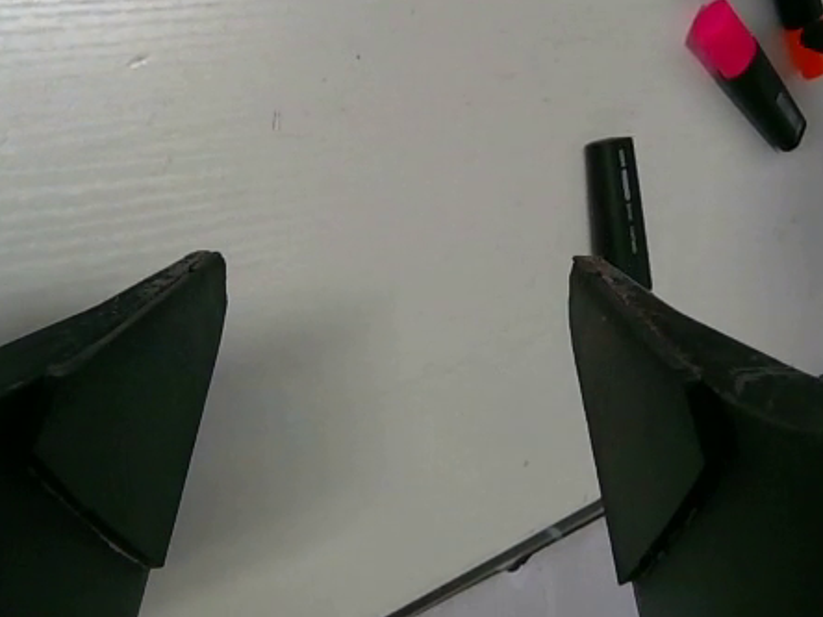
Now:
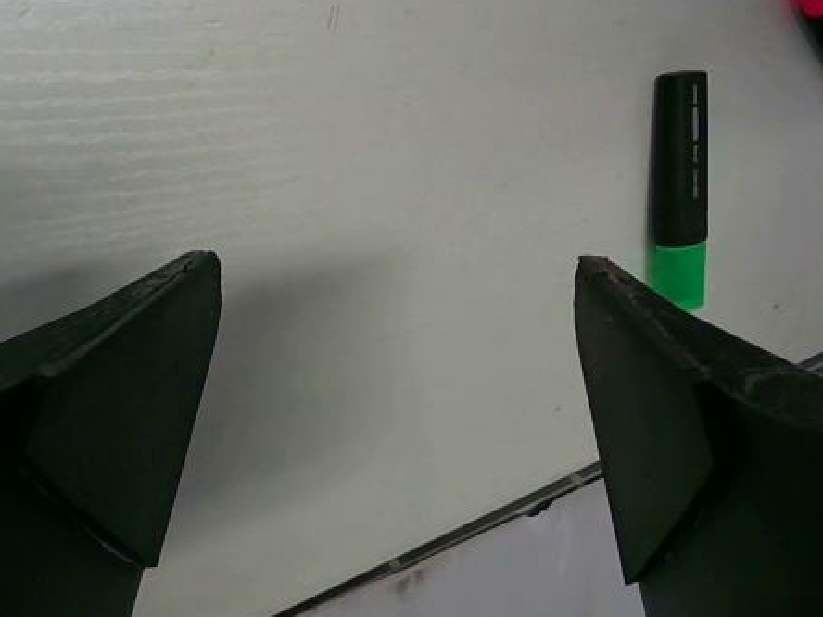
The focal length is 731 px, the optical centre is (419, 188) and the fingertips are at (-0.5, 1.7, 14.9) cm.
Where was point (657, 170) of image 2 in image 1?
[596, 229]
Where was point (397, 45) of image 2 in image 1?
[337, 139]
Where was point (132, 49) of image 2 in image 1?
[100, 163]
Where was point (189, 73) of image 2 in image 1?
[152, 179]
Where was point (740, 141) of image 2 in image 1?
[675, 197]
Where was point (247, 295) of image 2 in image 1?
[225, 365]
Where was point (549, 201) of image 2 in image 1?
[497, 265]
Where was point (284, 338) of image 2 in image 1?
[263, 402]
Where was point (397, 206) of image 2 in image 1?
[354, 280]
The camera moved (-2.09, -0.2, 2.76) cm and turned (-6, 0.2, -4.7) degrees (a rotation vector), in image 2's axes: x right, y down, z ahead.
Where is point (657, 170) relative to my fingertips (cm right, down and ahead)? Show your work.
Match in image 1: (596, 229)
Lens distortion: small
Corrected for the turn = (596, 229) rotated by (6, -0.2, 4.7) degrees = (592, 167)
Disparity in x = 592 − 657 = -65 px
Pixels from centre = 592 − 419 = 173 px
Depth = (focal length × move right − pixels from centre × move ahead) / disparity = (731 × (-2.09) − 173 × 2.76) / (-65) = (-1527.79 − 477.48) / (-65) = -2005.27 / (-65) = 30.9 cm
Right of the camera = (x − centre x) × depth / focal length = (657 − 419) × 30.9 / 731 = 10.1 cm
Down from the camera = (y − centre y) × depth / focal length = (170 − 188) × 30.9 / 731 = -0.8 cm
Offset = (right, down, depth) − fingertips = (10.1, -0.8, 30.9) − (-0.5, 1.7, 14.9) = (10.6, -2.5, 16.0) cm
Would the fingertips close on that exact spot? no
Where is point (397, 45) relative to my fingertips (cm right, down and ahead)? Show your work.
Match in image 1: (337, 139)
Lens distortion: small
Corrected for the turn = (337, 139) rotated by (6, -0.2, 4.7) degrees = (341, 55)
Disparity in x = 341 − 397 = -56 px
Pixels from centre = 341 − 419 = -78 px
Depth = (focal length × move right − pixels from centre × move ahead) / disparity = (731 × (-2.09) − (-78) × 2.76) / (-56) = (-1527.79 − (-215.28)) / (-56) = -1312.51 / (-56) = 23.4 cm
Right of the camera = (x − centre x) × depth / focal length = (397 − 419) × 23.4 / 731 = -0.7 cm
Down from the camera = (y − centre y) × depth / focal length = (45 − 188) × 23.4 / 731 = -4.6 cm
Offset = (right, down, depth) − fingertips = (-0.7, -4.6, 23.4) − (-0.5, 1.7, 14.9) = (-0.2, -6.3, 8.5) cm
Would the fingertips close on that exact spot? no
